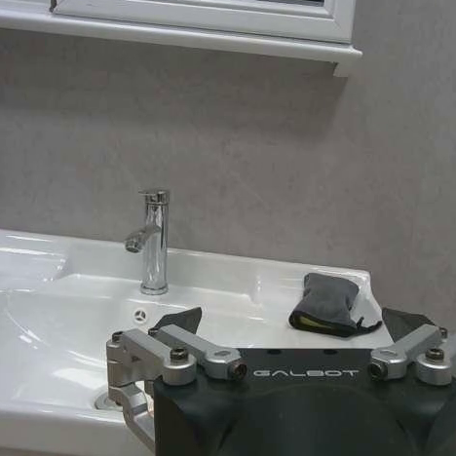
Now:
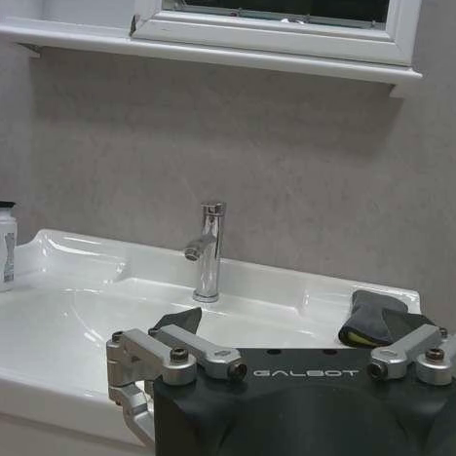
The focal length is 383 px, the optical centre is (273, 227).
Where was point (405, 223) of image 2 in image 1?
[354, 204]
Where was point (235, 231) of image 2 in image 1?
[182, 219]
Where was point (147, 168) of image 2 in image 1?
[84, 156]
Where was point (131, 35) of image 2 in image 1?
[51, 11]
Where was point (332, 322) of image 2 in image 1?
[285, 307]
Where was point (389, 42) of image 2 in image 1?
[328, 19]
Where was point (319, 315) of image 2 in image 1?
[271, 300]
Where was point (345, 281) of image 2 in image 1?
[296, 264]
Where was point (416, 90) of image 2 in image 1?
[358, 69]
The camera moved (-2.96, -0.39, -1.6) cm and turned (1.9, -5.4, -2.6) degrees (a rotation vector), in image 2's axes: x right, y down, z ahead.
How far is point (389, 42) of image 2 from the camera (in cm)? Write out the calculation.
Match in image 1: (328, 19)
Lens distortion: small
Without the rotation = (328, 19) rotated by (-1.9, 5.4, 2.6) degrees = (373, 35)
Parallax in x = 373 - 389 = -16 px
Pixels from centre = 373 - 273 = 100 px
Depth = (focal length * move right - pixels from centre * move ahead) / parallax = (383 * (-2.96) - 100 * (-1.6)) / (-16) = (-1133.68 - (-160)) / (-16) = -973.68 / (-16) = 60.9 cm
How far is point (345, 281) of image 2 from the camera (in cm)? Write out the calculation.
Match in image 1: (296, 264)
Lens distortion: small
Without the rotation = (296, 264) rotated by (-1.9, 5.4, 2.6) degrees = (331, 279)
Parallax in x = 331 - 345 = -14 px
Pixels from centre = 331 - 273 = 58 px
Depth = (focal length * move right - pixels from centre * move ahead) / parallax = (383 * (-2.96) - 58 * (-1.6)) / (-14) = (-1133.68 - (-92.8)) / (-14) = -1040.88 / (-14) = 74.3 cm
